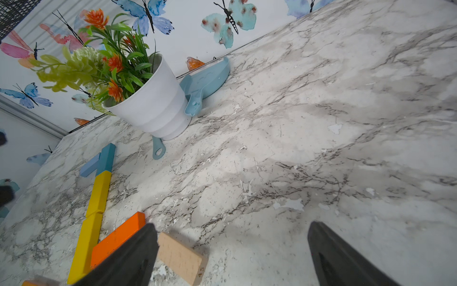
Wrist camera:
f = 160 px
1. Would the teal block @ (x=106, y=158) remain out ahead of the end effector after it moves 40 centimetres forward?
nope
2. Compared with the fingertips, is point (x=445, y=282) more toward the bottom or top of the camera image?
bottom
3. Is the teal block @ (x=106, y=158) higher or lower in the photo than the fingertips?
higher
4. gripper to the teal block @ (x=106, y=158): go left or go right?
left
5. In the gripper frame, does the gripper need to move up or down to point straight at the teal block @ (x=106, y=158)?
down
